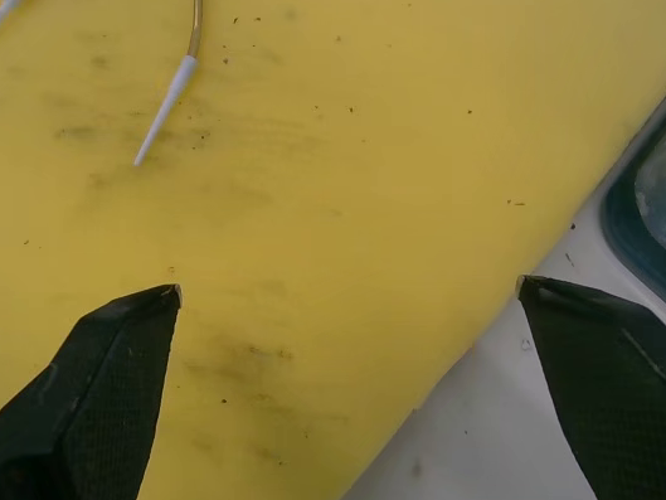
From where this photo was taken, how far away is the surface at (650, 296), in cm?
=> 18.6 centimetres
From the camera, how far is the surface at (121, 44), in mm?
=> 166 millimetres
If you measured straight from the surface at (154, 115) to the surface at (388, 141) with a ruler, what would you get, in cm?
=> 8.0 centimetres
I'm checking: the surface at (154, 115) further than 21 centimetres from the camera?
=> no
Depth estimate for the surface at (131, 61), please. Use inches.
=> 6.5 inches
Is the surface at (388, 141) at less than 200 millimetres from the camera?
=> yes
